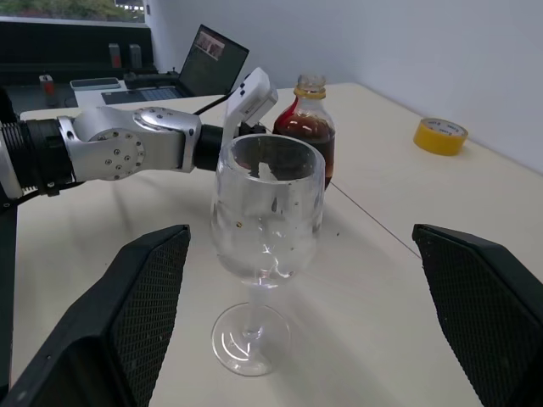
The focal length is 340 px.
Give a pixel on a bottle, and its distance along the optical axis in mm.

(307,127), 324 mm

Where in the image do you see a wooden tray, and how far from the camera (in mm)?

no wooden tray visible

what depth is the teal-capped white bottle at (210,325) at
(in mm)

no teal-capped white bottle in view

